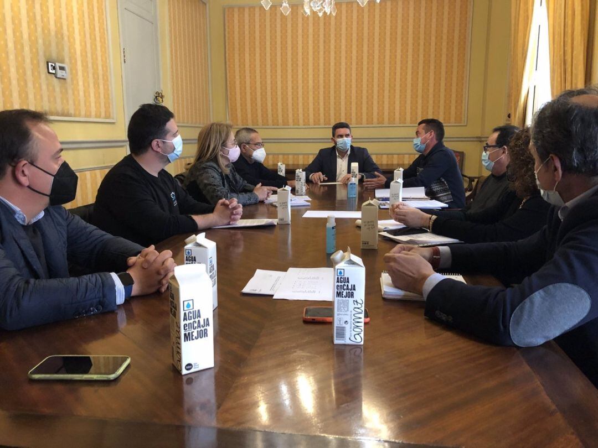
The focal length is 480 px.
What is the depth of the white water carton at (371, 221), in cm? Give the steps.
Opposite edges: (370, 199), (368, 249)
Actual size ≈ 19.5 cm
Size in pixels = √((370 - 368)² + (249 - 199)²) = 50 px
Distance from the camera = focal length · actual size / size in pixels = 480 · 19.5 / 50 = 187.2 cm
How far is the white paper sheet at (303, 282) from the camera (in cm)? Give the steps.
Opposite edges: (273, 295), (333, 296)
Actual size ≈ 17.9 cm
Size in pixels = √((333 - 273)² + (296 - 295)²) = 60 px
Distance from the camera = focal length · actual size / size in pixels = 480 · 17.9 / 60 = 143.2 cm
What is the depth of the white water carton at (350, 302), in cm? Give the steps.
Opposite edges: (349, 247), (351, 345)
Actual size ≈ 20.5 cm
Size in pixels = √((351 - 349)² + (345 - 247)²) = 98 px
Distance from the camera = focal length · actual size / size in pixels = 480 · 20.5 / 98 = 100.4 cm
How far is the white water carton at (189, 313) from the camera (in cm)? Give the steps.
Opposite edges: (190, 263), (194, 372)
Actual size ≈ 20.5 cm
Size in pixels = √((194 - 190)² + (372 - 263)²) = 109 px
Distance from the camera = focal length · actual size / size in pixels = 480 · 20.5 / 109 = 90.3 cm
